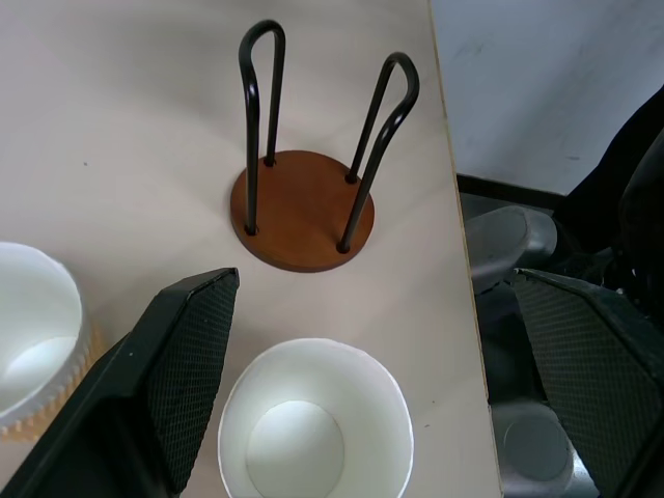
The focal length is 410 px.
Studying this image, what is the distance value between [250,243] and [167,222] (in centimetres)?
6.0

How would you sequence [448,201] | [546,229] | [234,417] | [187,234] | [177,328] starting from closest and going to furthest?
[177,328] < [234,417] < [187,234] < [448,201] < [546,229]

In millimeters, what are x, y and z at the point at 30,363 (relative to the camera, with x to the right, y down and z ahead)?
(-158, 60, 212)

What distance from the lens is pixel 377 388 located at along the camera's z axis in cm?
17.7

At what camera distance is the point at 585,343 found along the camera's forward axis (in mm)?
75

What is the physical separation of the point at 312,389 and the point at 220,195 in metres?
0.16

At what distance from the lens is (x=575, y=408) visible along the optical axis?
0.08 meters

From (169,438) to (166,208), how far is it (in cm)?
24.7

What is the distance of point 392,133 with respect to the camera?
7.99 inches

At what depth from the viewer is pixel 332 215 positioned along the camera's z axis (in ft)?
1.00

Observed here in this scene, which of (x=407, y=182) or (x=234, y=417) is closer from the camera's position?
(x=234, y=417)

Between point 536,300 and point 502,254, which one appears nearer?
point 536,300

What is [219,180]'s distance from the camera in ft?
1.01

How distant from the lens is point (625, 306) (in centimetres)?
7.3

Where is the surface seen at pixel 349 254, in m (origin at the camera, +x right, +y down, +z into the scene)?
(0.012, 0.003, 0.289)

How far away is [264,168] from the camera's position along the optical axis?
0.31 metres

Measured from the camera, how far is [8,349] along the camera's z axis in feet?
0.67

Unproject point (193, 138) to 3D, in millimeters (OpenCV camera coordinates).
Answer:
(-110, -89, 323)

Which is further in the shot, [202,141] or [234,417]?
[202,141]

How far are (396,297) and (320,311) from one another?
0.186 ft

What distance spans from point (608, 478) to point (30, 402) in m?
0.17

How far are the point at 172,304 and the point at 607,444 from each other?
0.260 feet

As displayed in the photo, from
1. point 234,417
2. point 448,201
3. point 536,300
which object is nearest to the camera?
point 536,300
